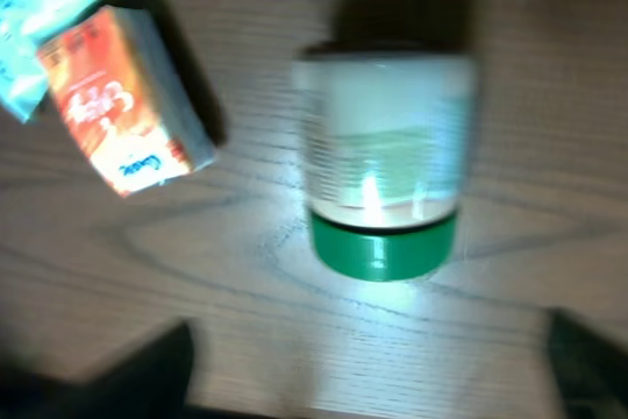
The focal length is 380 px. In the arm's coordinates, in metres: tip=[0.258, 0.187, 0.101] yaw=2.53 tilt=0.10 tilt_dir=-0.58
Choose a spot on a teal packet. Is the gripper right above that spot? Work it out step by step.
Teal packet: at (29, 19)
Where the gripper would land: (376, 245)
Offset right in the picture ≈ -0.147 m
Offset up in the picture ≈ 0.078 m
Picture right, in the arm's axes = (cos(yaw), sin(yaw)) = (cos(2.53), sin(2.53)) = (-0.819, 0.574)
Picture up, in the arm's axes = (-sin(yaw), cos(yaw)) = (-0.574, -0.819)
Move = offset right · picture right + offset up · picture up = -0.147 · (-0.819, 0.574) + 0.078 · (-0.574, -0.819) = (0.076, -0.148) m
New position = tip + move = (0.258, 0.187) + (0.076, -0.148) = (0.334, 0.039) m
Length of the move = √(0.076² + (-0.148)²) = 0.166 m
Lined up (within 0.02 m)? 0.166 ≥ 0.02, so no
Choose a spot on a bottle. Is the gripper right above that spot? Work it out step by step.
Bottle: at (387, 94)
Where the gripper would land: (376, 245)
Offset right in the picture ≈ 0.002 m
Offset up in the picture ≈ 0.054 m
Picture right, in the arm's axes = (cos(yaw), sin(yaw)) = (cos(2.53), sin(2.53)) = (-0.819, 0.574)
Picture up, in the arm's axes = (-sin(yaw), cos(yaw)) = (-0.574, -0.819)
Move = offset right · picture right + offset up · picture up = 0.002 · (-0.819, 0.574) + 0.054 · (-0.574, -0.819) = (-0.033, -0.043) m
New position = tip + move = (0.258, 0.187) + (-0.033, -0.043) = (0.225, 0.144) m
Length of the move = √((-0.033)² + (-0.043)²) = 0.054 m
Lined up (within 0.02 m)? 0.054 ≥ 0.02, so no
